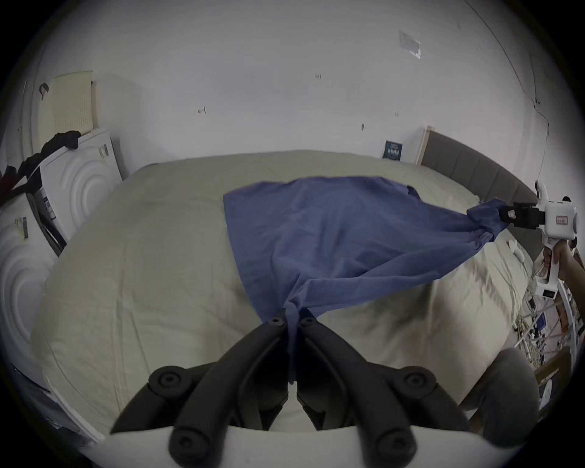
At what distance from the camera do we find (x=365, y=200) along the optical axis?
42.2 cm

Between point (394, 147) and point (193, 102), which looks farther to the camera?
point (394, 147)

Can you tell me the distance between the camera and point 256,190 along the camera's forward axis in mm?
455

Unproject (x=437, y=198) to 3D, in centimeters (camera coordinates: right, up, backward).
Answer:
(62.3, 15.7, -56.9)

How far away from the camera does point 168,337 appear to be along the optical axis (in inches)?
6.72

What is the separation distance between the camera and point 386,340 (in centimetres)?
19.0

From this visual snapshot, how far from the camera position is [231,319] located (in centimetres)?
20.9

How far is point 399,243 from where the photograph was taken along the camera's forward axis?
294 mm

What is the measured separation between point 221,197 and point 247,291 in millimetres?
303

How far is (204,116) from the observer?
732mm

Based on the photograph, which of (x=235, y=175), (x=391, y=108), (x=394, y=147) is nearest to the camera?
(x=235, y=175)

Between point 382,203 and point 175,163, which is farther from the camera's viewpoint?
point 175,163

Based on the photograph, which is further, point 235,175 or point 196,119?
point 196,119

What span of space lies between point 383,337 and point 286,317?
189 mm

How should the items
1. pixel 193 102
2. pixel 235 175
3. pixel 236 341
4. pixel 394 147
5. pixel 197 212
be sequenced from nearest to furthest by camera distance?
pixel 236 341 < pixel 197 212 < pixel 235 175 < pixel 193 102 < pixel 394 147

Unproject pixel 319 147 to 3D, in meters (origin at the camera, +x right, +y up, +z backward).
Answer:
(0.168, 0.544, -0.983)

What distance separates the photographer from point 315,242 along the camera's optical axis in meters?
0.301

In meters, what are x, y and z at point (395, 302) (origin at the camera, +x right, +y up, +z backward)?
(0.168, -0.110, -0.237)

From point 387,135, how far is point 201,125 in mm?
1215

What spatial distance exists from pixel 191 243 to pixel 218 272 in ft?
0.327

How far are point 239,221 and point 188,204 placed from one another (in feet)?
0.611

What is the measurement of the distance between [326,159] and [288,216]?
1.897 ft

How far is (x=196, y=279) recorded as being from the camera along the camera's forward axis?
0.249 meters
